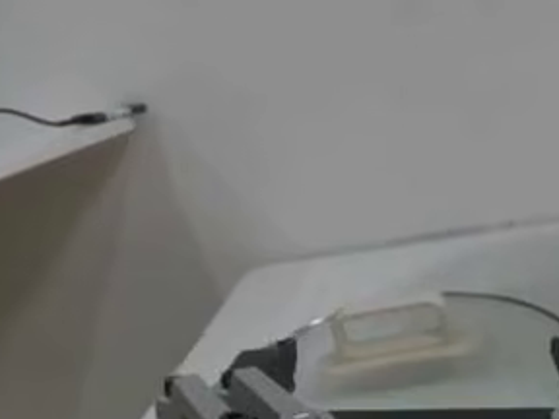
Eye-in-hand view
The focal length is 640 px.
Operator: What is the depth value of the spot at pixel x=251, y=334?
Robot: 627 millimetres
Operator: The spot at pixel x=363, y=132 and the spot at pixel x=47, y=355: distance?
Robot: 537 millimetres
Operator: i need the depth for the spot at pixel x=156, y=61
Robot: 781 millimetres
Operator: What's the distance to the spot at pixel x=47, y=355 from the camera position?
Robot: 936 millimetres
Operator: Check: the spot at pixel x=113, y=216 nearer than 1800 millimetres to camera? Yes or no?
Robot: yes
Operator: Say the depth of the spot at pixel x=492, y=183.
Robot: 718 millimetres
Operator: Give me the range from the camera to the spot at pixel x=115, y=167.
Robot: 832 millimetres
